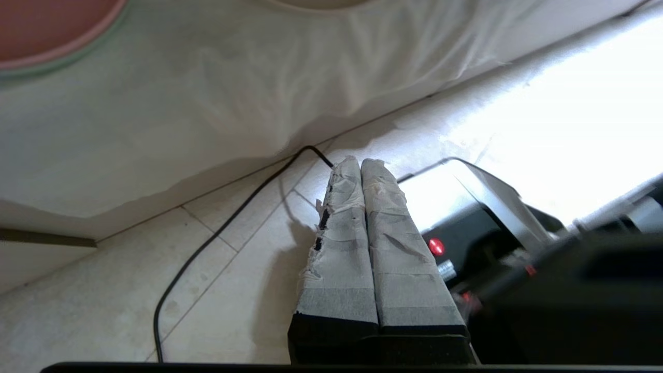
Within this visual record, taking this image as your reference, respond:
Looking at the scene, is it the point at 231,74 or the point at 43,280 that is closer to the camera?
the point at 231,74

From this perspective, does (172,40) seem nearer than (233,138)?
Yes

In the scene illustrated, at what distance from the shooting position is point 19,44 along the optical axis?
24.7 cm

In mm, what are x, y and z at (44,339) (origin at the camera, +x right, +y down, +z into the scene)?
(-515, 265, 599)

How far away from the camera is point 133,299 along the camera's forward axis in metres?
0.642

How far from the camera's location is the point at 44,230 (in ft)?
1.432

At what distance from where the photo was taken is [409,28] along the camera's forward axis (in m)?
0.410

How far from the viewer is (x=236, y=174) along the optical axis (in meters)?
0.656

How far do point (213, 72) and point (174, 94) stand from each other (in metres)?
0.041

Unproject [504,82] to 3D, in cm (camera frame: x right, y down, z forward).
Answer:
(48.8, -30.7, 95.4)

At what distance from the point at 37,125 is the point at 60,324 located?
523 mm

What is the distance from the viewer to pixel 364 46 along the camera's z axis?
1.297 ft

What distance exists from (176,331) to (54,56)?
556 millimetres

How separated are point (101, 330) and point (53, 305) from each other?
96mm

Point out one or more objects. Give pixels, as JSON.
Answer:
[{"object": "black cable", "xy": [215, 235]}]

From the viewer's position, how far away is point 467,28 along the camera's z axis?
0.482m

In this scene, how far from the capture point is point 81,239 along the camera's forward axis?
0.548 meters

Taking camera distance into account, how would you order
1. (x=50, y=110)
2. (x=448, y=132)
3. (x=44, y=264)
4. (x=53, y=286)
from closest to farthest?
(x=50, y=110) → (x=44, y=264) → (x=53, y=286) → (x=448, y=132)
